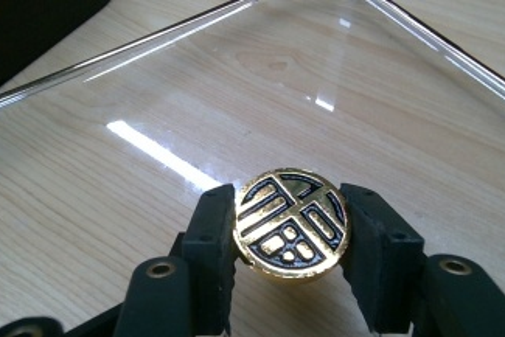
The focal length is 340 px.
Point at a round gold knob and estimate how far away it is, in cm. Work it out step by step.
Location: (291, 232)
Edge pixels: (235, 224), (348, 224)
Size in the image = 348 − 235 = 113 px
Physical size ≈ 2.9 cm
Distance from the camera = focal length × physical size ÷ size in the image = 340 × 2.9 ÷ 113 = 8.7 cm
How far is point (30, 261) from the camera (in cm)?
13.2
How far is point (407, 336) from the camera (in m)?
0.112
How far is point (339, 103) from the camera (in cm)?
16.1
